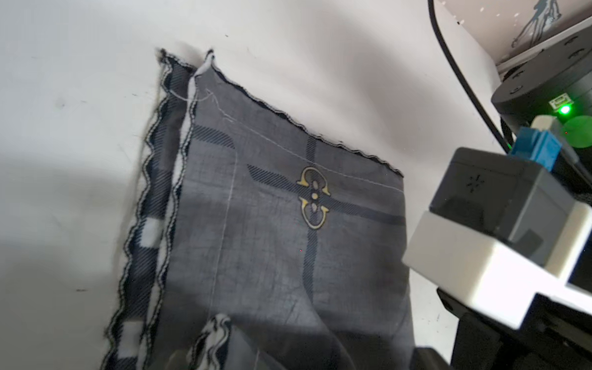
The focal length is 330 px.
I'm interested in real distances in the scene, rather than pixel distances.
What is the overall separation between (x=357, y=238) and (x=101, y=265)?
0.159 m

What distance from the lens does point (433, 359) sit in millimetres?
87

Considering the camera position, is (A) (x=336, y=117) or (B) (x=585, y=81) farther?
(A) (x=336, y=117)

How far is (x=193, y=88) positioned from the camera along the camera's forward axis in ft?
0.597

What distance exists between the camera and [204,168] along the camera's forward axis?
17.6 cm

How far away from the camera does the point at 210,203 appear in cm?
17.3

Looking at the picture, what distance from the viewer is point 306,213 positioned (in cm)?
21.1

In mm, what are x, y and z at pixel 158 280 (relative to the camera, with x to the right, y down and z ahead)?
(-60, 39, 148)

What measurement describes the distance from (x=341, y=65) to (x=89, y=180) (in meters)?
0.229

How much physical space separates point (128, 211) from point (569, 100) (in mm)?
199

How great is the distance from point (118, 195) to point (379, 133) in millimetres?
229

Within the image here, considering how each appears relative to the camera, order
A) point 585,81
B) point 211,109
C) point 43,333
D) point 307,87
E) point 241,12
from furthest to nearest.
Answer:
1. point 307,87
2. point 241,12
3. point 211,109
4. point 585,81
5. point 43,333

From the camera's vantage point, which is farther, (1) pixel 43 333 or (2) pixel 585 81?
(2) pixel 585 81

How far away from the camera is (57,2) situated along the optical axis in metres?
0.151

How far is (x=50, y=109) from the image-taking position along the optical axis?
0.138m

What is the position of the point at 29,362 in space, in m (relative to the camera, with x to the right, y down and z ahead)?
(-0.089, 0.055, 0.115)

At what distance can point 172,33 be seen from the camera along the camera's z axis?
0.617 ft

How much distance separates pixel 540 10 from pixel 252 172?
0.785 meters

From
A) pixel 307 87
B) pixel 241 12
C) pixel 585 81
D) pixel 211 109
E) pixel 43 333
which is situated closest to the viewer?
pixel 43 333

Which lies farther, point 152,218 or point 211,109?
point 211,109

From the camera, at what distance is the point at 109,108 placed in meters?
0.154

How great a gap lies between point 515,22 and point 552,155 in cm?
72.9

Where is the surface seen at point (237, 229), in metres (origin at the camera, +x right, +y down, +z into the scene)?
(-0.031, 0.022, 0.178)
